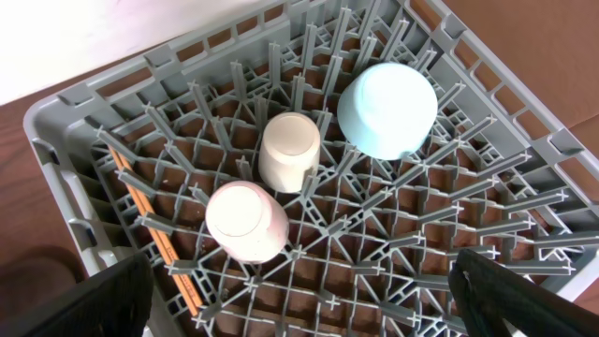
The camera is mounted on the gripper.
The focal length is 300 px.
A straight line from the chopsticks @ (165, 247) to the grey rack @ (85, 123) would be 174 mm long.
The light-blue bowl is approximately 111 mm in width.
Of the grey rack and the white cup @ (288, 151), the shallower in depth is the white cup.
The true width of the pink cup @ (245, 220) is 58 mm.
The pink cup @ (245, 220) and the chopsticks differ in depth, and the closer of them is the pink cup.
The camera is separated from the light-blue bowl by 334 mm.
